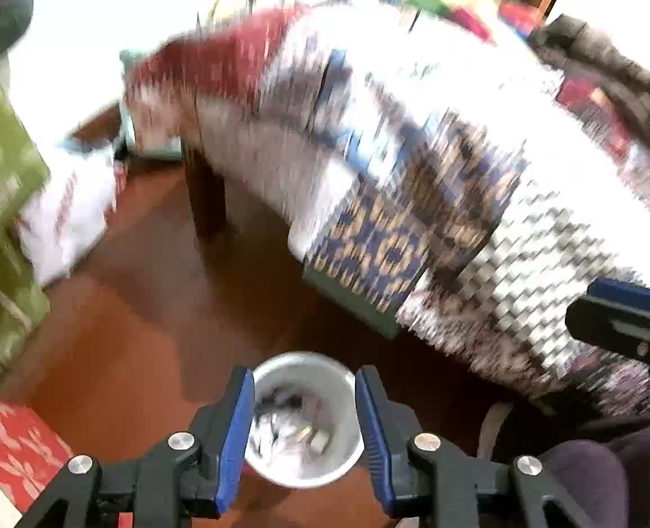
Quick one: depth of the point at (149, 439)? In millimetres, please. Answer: Estimated at 533 millimetres.
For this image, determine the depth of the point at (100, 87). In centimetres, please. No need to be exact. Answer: I'd say 76 centimetres.
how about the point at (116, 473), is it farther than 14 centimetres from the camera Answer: nope
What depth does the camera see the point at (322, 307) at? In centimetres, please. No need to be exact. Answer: About 74 centimetres from the camera.
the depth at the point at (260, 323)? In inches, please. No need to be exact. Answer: 27 inches or so.
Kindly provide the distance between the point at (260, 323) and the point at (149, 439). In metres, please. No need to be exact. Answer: I get 0.33 metres.
